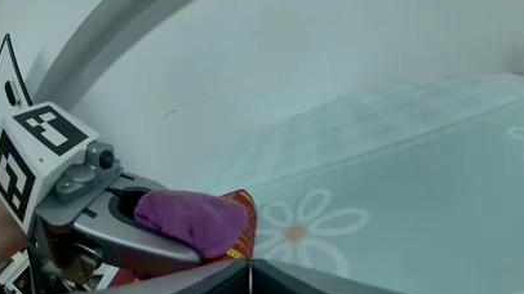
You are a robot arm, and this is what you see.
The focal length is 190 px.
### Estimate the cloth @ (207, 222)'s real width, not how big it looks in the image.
I'd estimate 0.041m.

